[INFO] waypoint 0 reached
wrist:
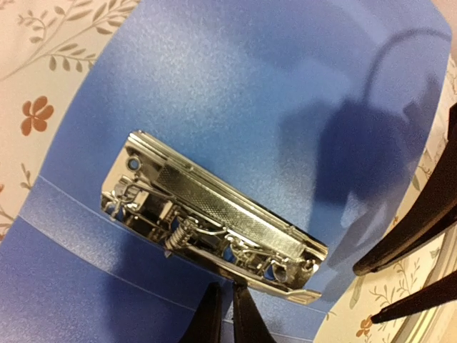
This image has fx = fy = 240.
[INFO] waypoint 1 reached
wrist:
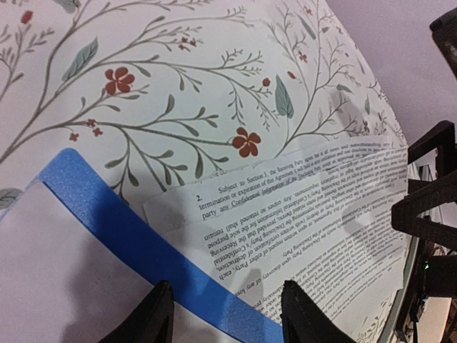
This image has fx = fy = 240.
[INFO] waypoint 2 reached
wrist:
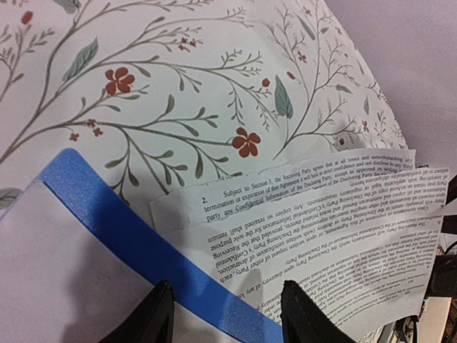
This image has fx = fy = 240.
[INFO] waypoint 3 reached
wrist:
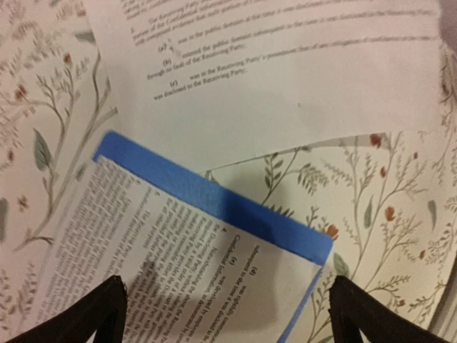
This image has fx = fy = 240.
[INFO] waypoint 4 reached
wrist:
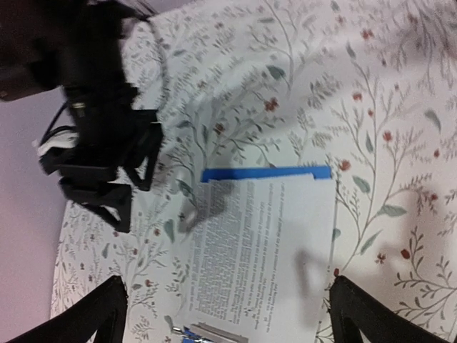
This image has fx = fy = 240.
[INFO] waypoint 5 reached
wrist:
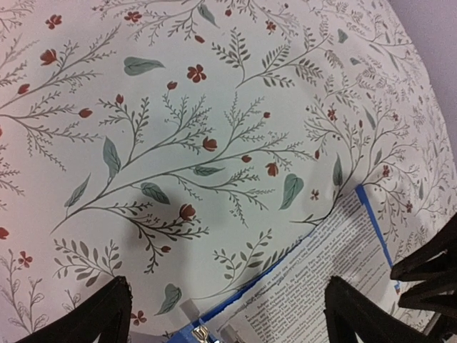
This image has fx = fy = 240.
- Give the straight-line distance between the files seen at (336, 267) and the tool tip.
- Approx. 16 cm
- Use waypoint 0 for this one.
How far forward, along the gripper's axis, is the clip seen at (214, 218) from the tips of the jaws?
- Approx. 1 cm
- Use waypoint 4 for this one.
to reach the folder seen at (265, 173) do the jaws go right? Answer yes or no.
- Yes
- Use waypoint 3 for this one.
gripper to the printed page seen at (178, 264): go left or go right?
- Left
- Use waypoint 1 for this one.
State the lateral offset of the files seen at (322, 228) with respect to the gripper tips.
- 6 cm right
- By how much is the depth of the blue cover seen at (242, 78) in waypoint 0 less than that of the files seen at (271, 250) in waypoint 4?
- 14 cm
